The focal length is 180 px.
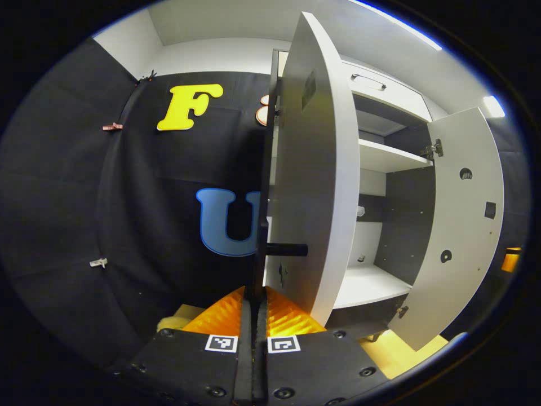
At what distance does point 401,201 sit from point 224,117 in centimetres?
82.8

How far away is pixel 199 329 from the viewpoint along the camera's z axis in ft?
0.23

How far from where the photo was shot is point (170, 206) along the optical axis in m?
0.69

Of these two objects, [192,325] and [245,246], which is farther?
[245,246]

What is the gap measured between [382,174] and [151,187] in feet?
3.29

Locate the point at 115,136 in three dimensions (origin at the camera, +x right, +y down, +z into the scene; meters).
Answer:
(-0.715, -0.364, 0.558)

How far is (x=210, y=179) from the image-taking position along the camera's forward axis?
2.331ft

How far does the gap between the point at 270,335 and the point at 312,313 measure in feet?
0.17

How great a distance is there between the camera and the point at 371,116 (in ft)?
1.58

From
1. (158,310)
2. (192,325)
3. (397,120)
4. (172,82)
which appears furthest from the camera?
(158,310)

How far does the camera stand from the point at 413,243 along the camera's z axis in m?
0.47

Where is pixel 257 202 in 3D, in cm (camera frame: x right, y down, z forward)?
(-5.4, -0.1, 73.8)

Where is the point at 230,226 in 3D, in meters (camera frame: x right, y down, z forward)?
(-0.166, 0.112, 0.735)

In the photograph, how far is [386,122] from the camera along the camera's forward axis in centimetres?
49.8

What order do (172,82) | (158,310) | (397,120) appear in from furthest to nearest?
1. (158,310)
2. (172,82)
3. (397,120)

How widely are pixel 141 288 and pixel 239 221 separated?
0.69m

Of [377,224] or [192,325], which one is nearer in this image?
[192,325]

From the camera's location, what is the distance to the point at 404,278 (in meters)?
0.47

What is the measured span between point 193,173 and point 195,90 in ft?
1.60

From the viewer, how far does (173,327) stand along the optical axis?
0.42 meters

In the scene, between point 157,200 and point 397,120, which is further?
point 157,200

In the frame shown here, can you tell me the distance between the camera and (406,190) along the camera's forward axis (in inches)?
21.34

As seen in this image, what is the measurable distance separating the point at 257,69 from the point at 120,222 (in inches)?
44.87
